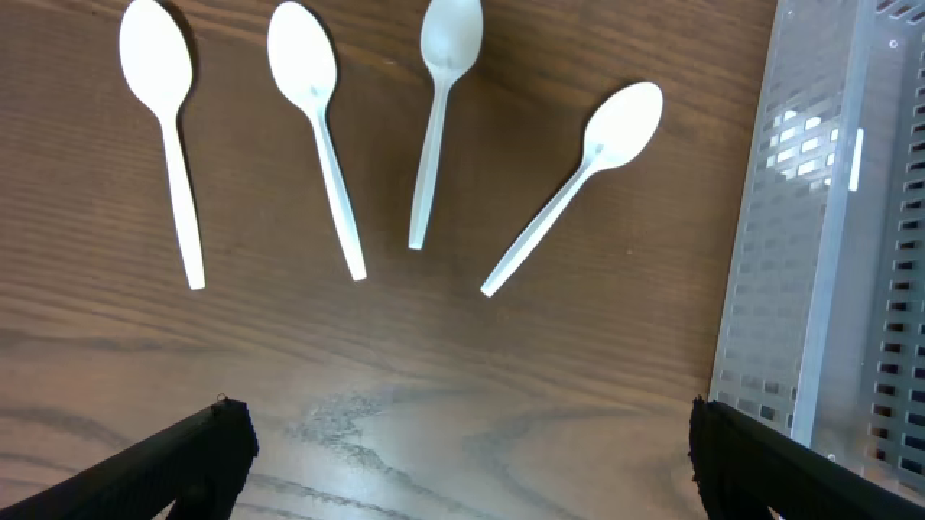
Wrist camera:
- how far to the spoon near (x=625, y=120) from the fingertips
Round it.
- Looks like 26 cm.
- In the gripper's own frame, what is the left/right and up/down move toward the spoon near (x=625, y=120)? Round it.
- Shift 10 cm right and 2 cm up.
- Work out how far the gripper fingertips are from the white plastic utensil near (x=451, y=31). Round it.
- Approximately 26 cm.
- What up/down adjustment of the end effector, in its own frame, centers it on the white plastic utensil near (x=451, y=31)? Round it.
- The gripper should go 7 cm up.
